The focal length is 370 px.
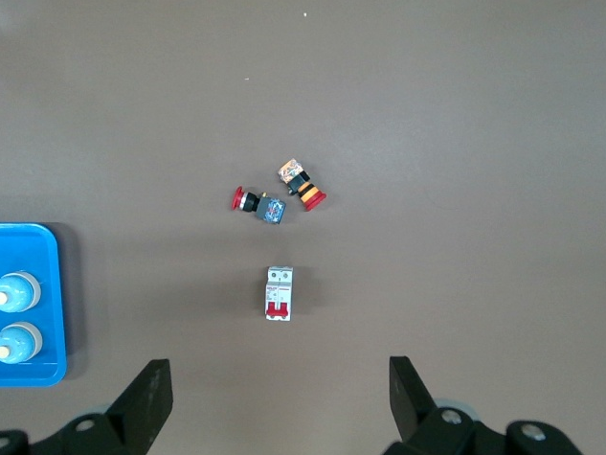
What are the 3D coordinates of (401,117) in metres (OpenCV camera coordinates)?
(0.150, -0.168, 0.563)

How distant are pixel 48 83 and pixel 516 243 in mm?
769

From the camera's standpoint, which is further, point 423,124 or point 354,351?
point 354,351

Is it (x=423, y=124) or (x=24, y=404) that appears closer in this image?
(x=423, y=124)

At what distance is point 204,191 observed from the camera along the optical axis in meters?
0.58

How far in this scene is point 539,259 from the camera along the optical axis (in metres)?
0.59

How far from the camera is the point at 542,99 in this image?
0.56 meters

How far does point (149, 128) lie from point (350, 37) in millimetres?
334

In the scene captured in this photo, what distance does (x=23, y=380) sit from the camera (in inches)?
23.13

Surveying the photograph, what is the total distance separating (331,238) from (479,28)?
38.4 centimetres

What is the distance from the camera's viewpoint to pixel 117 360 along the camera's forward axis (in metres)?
0.61

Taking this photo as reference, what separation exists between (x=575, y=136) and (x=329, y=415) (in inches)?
23.37

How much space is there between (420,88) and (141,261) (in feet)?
1.68

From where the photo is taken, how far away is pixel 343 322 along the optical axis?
60.2 cm

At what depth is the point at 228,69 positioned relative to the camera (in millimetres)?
558

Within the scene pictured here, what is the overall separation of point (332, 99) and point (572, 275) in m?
0.47

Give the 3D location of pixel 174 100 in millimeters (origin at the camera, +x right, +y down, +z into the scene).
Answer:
(-196, -194, 564)

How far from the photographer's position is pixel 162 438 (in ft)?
2.06

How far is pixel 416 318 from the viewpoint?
1.969 ft

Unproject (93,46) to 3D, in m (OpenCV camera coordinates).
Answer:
(-0.316, -0.273, 0.556)

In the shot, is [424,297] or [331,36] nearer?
[331,36]
